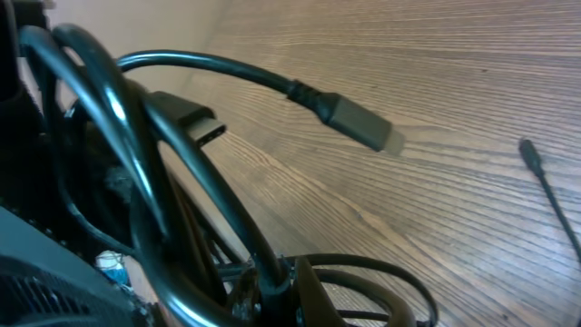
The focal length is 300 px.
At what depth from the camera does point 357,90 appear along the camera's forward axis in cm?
41.8

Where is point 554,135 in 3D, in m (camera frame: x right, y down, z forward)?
(0.229, -0.022, 0.251)

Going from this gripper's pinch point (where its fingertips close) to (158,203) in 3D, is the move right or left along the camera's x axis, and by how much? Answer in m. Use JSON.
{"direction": "left", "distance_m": 0.032}

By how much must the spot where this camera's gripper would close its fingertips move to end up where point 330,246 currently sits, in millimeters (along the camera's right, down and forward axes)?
(53, 69, 265)

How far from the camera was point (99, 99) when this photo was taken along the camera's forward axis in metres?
0.071

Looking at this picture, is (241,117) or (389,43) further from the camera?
(241,117)

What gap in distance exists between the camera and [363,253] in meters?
0.329

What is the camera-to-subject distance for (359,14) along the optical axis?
1.540 feet

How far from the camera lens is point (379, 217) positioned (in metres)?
0.332

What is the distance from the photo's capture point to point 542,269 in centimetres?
22.8

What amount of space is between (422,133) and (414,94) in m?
0.054

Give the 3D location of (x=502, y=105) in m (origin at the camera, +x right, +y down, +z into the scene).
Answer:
(0.210, -0.055, 0.286)

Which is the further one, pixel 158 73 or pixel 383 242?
pixel 158 73

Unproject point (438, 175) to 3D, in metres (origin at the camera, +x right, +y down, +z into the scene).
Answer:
(0.156, 0.014, 0.304)

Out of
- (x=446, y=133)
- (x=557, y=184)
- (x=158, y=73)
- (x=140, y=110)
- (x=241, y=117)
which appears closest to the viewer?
(x=140, y=110)

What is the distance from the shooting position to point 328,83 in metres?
0.462

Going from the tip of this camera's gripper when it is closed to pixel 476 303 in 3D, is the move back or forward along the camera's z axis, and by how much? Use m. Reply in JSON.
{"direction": "forward", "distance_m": 0.153}

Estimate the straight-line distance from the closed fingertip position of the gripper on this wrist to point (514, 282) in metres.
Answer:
0.240

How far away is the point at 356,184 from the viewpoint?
0.366 metres

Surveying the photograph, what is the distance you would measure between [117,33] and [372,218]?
760 millimetres

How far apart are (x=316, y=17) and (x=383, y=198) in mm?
379

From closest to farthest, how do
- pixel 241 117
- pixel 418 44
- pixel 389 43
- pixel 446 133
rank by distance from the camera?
pixel 446 133
pixel 418 44
pixel 389 43
pixel 241 117

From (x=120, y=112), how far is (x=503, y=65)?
1.168 ft

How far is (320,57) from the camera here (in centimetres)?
49.6

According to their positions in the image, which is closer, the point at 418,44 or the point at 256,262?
the point at 256,262

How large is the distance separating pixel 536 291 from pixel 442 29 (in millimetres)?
294

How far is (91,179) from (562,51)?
0.380 metres
